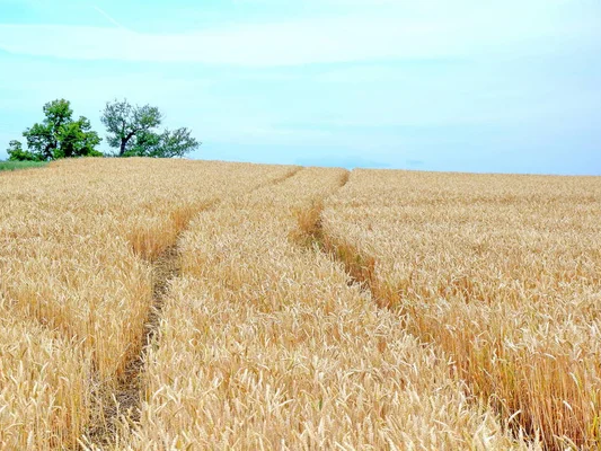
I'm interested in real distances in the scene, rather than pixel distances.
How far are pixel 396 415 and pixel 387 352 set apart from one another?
0.97 meters

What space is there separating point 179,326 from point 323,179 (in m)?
22.2

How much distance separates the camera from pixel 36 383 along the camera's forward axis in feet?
9.28

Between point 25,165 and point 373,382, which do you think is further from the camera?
point 25,165

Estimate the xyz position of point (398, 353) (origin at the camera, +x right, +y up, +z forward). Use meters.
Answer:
(0.61, -0.80, 3.12)

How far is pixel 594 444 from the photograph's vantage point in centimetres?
252

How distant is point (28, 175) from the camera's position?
1019 inches

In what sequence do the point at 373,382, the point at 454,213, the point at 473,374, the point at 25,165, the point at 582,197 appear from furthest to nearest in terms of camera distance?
1. the point at 25,165
2. the point at 582,197
3. the point at 454,213
4. the point at 473,374
5. the point at 373,382

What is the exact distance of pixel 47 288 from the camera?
15.6 feet

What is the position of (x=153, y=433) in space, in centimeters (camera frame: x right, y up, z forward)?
(-65, -93, 219)

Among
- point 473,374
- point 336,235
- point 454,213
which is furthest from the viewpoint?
point 454,213

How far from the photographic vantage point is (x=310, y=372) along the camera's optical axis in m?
2.84

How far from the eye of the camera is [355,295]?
4709 mm

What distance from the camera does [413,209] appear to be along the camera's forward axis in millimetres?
12706

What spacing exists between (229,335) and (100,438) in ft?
3.41

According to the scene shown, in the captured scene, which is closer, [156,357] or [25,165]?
[156,357]

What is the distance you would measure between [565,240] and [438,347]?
519 centimetres

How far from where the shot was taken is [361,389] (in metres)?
2.54

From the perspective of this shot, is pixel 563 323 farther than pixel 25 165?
No

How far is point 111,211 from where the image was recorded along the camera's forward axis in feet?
35.4

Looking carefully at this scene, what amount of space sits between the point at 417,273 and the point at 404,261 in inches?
22.3

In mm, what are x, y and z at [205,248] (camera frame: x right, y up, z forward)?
(-1351, -330, 7024)

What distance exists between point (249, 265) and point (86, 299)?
193 centimetres
